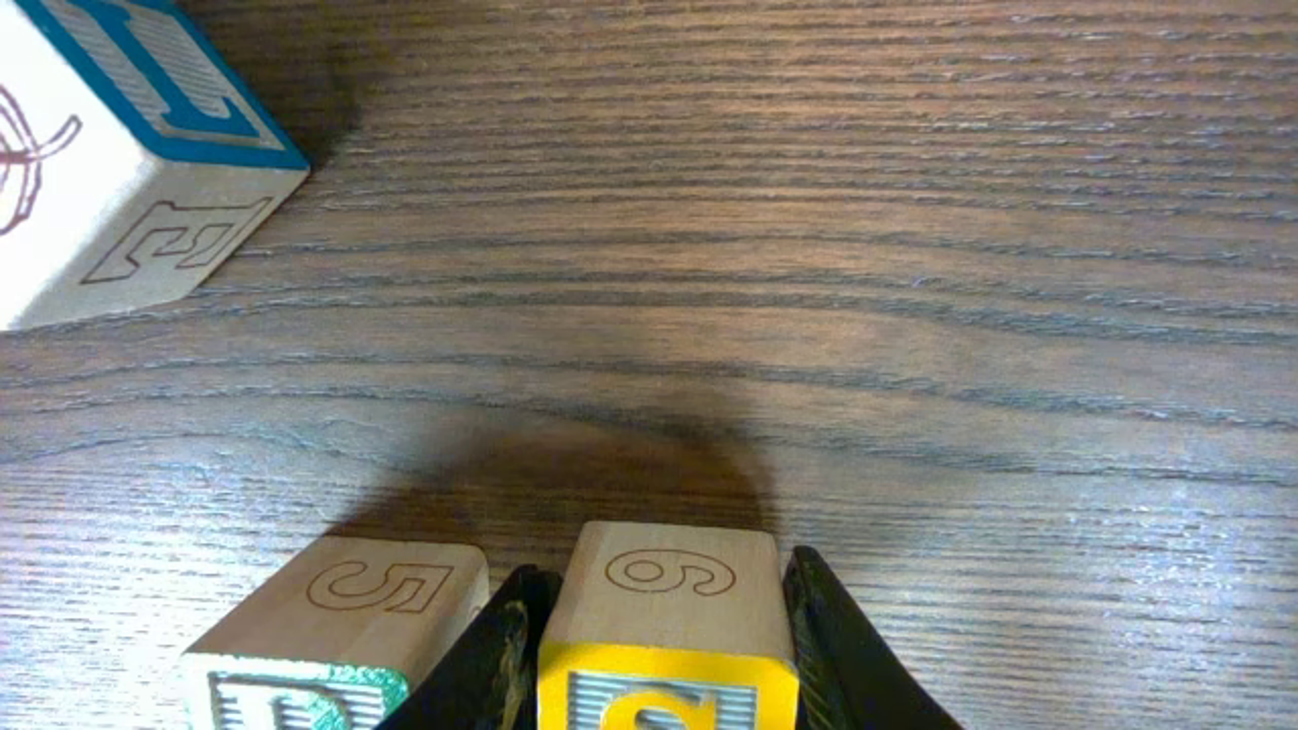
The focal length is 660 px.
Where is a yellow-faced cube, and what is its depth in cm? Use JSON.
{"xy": [670, 641], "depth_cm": 7.3}
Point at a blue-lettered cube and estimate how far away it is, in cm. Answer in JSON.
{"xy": [151, 163], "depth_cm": 6.8}
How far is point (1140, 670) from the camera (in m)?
0.104
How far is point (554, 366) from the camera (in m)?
0.101
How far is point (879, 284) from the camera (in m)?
0.094
